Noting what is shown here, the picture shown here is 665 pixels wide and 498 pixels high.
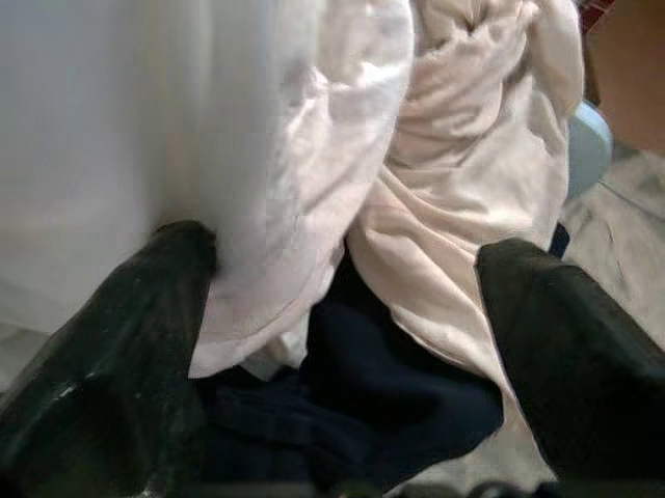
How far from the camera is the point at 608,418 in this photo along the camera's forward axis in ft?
0.200

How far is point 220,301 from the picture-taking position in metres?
0.106

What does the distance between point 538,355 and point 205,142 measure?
7.5cm

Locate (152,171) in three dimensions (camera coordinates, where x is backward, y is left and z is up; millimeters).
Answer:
(-88, 37, 15)

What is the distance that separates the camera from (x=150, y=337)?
2.60 inches

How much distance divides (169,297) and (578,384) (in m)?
0.067

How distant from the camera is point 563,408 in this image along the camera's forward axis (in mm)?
70

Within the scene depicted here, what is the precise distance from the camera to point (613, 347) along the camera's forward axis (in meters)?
0.061

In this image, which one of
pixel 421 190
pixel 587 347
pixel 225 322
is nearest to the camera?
pixel 587 347

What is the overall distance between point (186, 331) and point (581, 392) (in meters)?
0.069

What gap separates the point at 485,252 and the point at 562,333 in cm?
3.7

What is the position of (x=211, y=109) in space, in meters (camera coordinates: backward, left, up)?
(-0.082, 0.023, 0.026)

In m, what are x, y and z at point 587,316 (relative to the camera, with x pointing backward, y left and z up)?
(-0.066, -0.040, -0.011)

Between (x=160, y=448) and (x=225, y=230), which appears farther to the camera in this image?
(x=225, y=230)

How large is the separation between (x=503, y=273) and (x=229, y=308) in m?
0.066

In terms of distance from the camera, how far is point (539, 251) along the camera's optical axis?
8.7 cm

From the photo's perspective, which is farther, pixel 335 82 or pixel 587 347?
pixel 335 82

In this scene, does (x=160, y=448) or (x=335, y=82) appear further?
(x=335, y=82)

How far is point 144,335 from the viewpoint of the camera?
0.210ft

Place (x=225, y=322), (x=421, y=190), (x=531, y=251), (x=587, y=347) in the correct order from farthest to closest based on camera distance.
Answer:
1. (x=421, y=190)
2. (x=225, y=322)
3. (x=531, y=251)
4. (x=587, y=347)

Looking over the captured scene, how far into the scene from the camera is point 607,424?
6.1 centimetres

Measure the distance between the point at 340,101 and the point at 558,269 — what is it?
0.076m

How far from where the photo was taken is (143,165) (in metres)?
0.087
